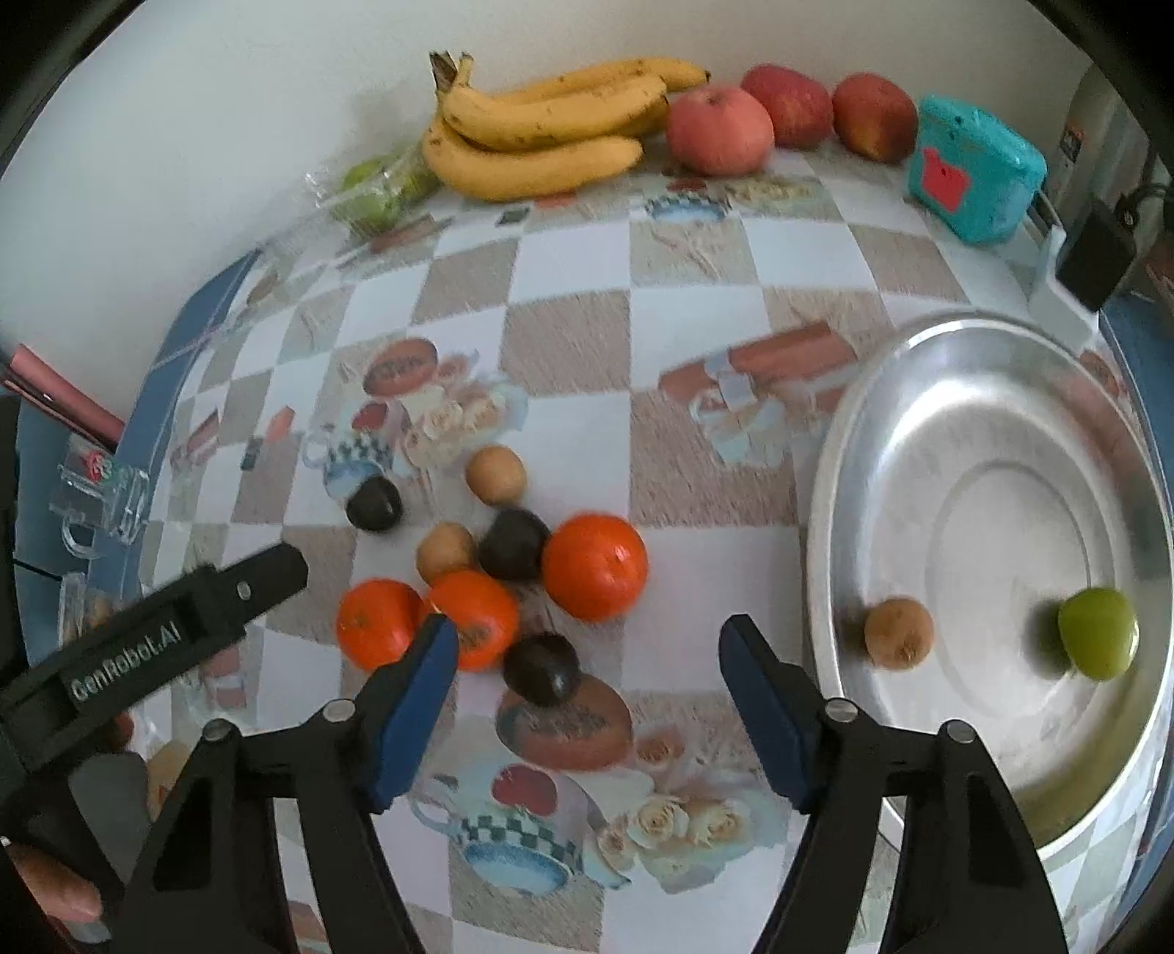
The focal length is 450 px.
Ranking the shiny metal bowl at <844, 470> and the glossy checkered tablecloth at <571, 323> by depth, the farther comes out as the glossy checkered tablecloth.
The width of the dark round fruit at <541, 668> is 3 cm.
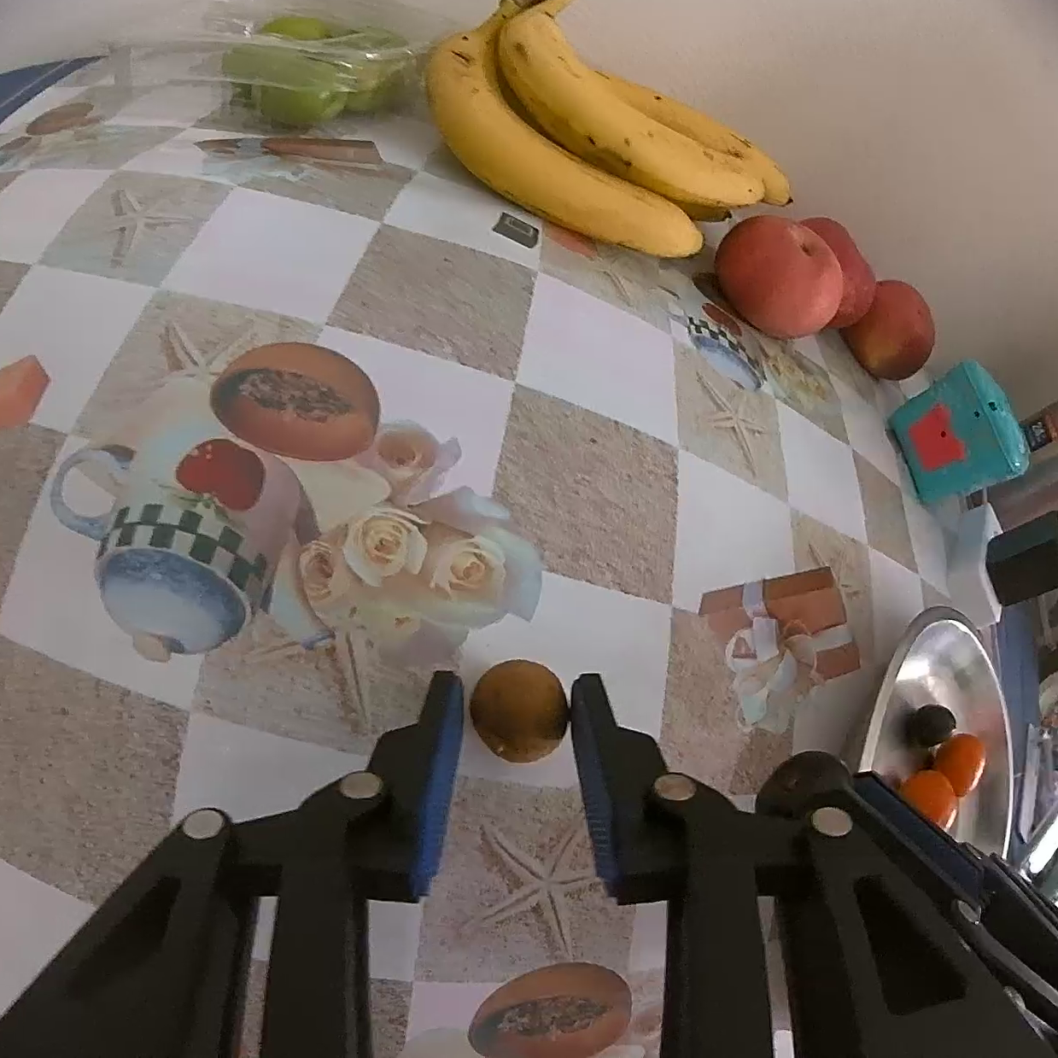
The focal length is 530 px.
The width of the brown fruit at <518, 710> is 2 cm.
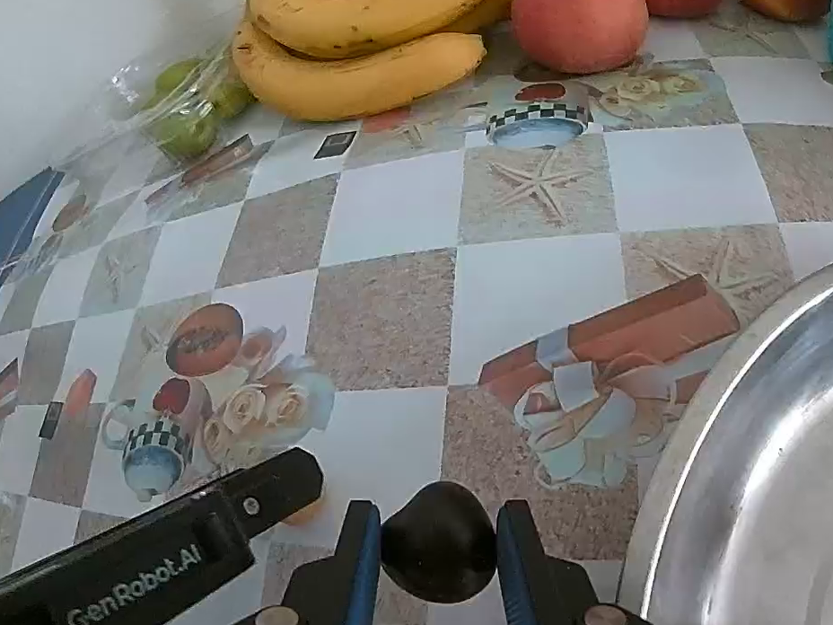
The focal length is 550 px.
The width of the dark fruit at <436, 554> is 3 cm.
